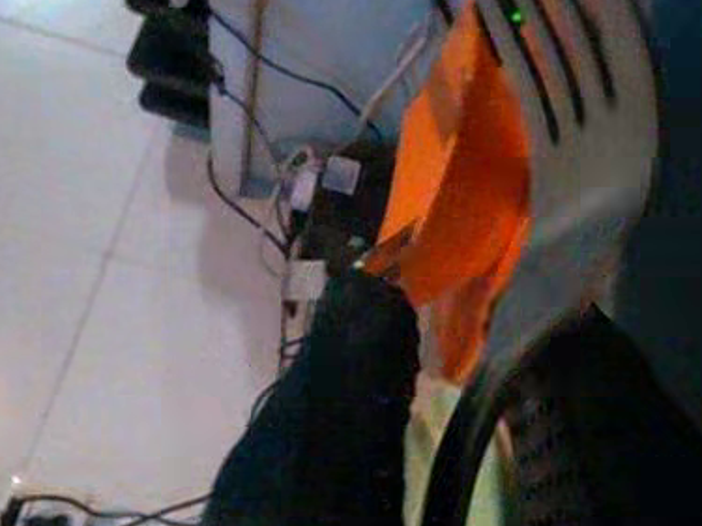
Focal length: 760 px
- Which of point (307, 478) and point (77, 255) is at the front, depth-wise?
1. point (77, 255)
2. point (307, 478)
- 2
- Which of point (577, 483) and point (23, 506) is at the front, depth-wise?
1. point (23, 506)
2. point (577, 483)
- 2
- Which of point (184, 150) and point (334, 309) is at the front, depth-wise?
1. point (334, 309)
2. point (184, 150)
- 1
